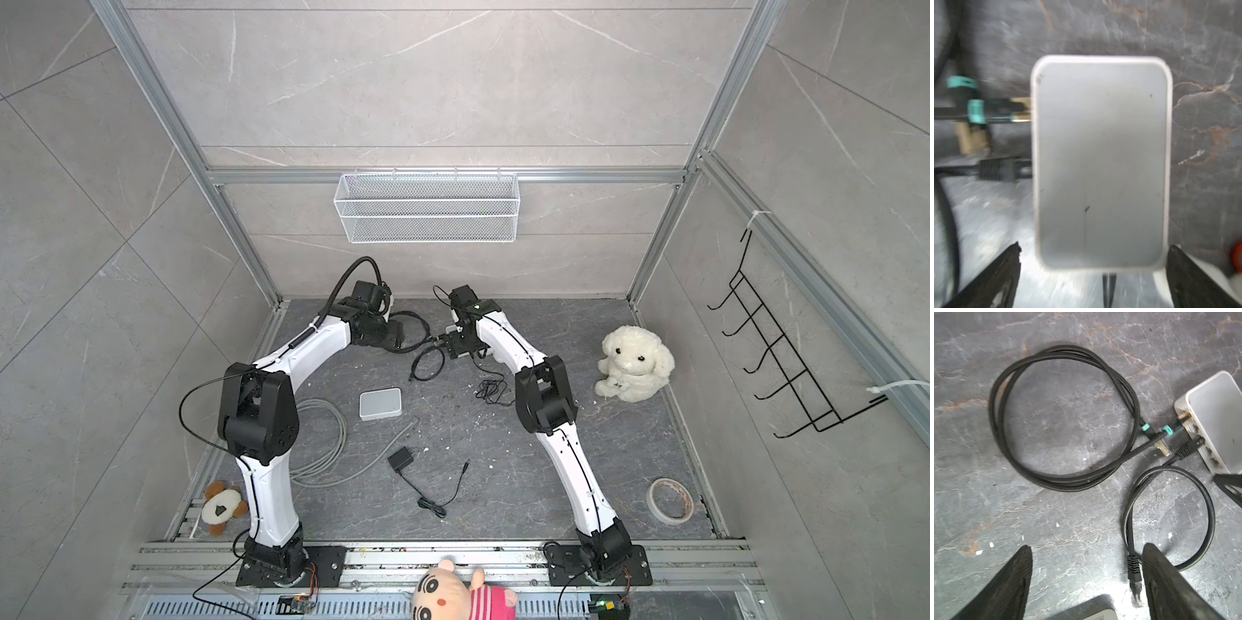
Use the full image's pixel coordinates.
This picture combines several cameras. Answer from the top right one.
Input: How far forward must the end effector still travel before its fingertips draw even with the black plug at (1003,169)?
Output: Approximately 0.024 meters.
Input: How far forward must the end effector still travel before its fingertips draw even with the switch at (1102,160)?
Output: Approximately 0.016 meters.
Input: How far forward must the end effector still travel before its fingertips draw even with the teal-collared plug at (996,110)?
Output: Approximately 0.031 meters.
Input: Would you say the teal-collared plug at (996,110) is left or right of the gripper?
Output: Hmm, left.
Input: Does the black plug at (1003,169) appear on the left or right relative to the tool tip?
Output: Looks like left.
